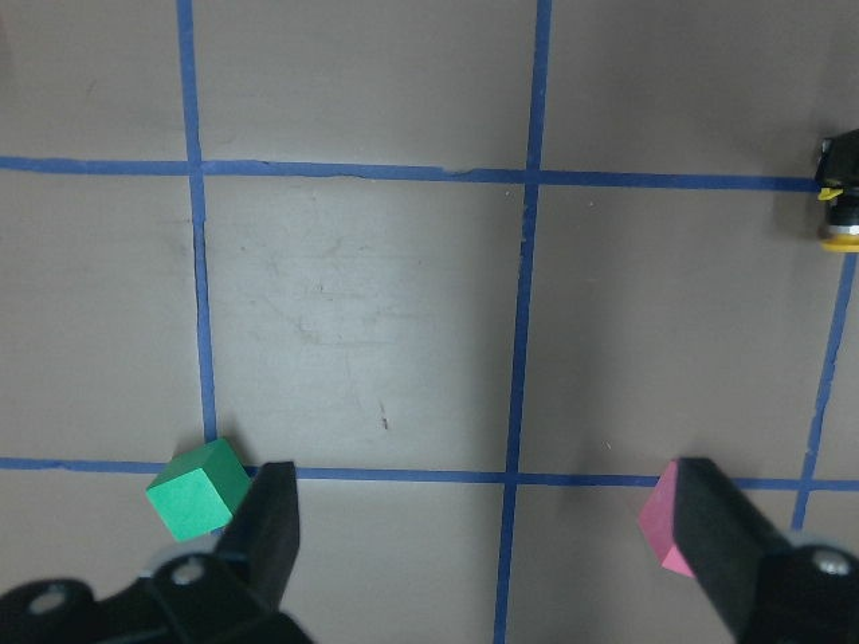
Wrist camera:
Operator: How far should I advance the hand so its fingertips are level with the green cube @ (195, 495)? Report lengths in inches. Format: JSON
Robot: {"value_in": 10.4}
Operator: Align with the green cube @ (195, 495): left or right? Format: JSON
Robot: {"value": "left"}
